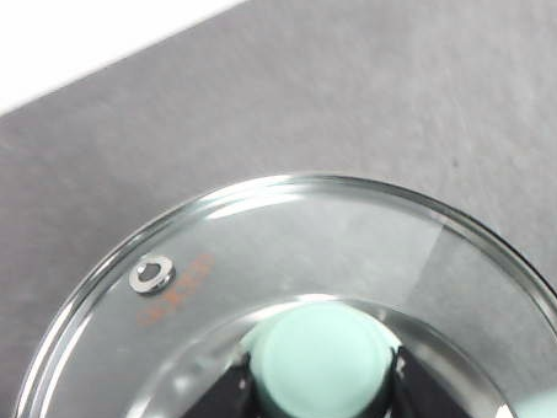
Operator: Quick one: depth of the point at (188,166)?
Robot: ~45.7 centimeters
